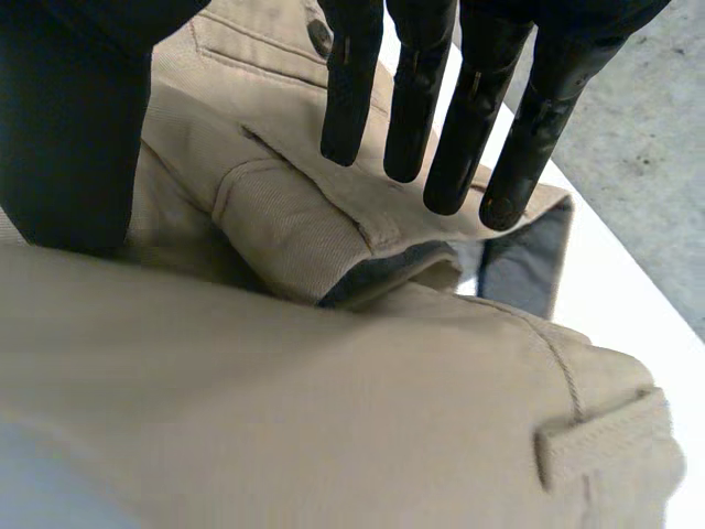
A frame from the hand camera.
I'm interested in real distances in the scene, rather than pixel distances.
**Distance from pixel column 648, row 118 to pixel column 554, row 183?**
About 12.2cm

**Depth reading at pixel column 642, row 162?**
About 51.4cm

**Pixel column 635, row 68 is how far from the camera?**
About 50.0cm

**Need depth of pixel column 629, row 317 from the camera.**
About 46.7cm

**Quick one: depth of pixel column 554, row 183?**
About 54.3cm

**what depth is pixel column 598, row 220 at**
About 54.7cm

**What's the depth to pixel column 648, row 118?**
About 50.2cm

